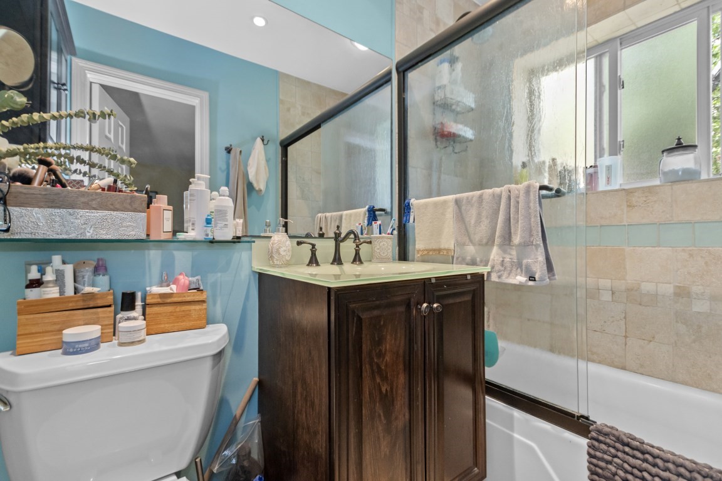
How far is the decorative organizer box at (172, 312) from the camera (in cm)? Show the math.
Opposite edges: (144, 315), (207, 312)
Actual size ~ 17.9 cm
Size in the image = sqrt((207 - 144)**2 + (315 - 312)**2) = 63 px
Focal length ~ 300 px
Depth = focal length * actual size / size in the image = 300 * 17.9 / 63 = 85.2 cm
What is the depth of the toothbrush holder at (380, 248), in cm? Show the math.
Opposite edges: (382, 234), (382, 262)
Actual size ~ 12.1 cm
Size in the image = 262 - 234 = 28 px
Depth = focal length * actual size / size in the image = 300 * 12.1 / 28 = 129.6 cm
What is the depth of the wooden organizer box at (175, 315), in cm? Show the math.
Opposite edges: (144, 316), (207, 312)
Actual size ~ 17.8 cm
Size in the image = sqrt((207 - 144)**2 + (316 - 312)**2) = 63 px
Depth = focal length * actual size / size in the image = 300 * 17.8 / 63 = 84.8 cm
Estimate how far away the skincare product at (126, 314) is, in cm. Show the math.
Opposite edges: (134, 290), (116, 337)
Actual size ~ 14.6 cm
Size in the image = sqrt((134 - 116)**2 + (337 - 290)**2) = 50 px
Depth = focal length * actual size / size in the image = 300 * 14.6 / 50 = 87.6 cm
